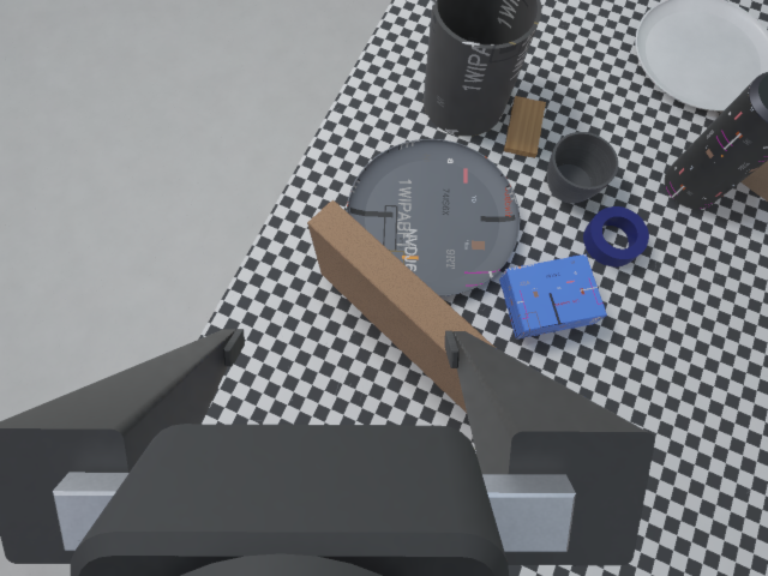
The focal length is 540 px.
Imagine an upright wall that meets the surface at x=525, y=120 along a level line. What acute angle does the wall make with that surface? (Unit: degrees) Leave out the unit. 90
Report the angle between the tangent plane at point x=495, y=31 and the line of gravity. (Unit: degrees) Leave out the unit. 1
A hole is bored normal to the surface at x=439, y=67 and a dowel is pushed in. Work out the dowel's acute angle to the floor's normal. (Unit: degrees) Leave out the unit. 89
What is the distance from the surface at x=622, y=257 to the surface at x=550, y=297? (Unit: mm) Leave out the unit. 83
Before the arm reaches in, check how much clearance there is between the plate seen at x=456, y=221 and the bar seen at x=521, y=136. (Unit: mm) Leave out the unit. 25
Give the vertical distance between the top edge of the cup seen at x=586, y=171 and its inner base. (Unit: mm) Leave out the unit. 40
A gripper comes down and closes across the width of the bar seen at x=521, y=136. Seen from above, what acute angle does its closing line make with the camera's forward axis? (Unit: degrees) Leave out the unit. 77
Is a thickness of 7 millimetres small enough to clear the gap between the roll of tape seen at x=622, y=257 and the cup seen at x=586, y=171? Yes.
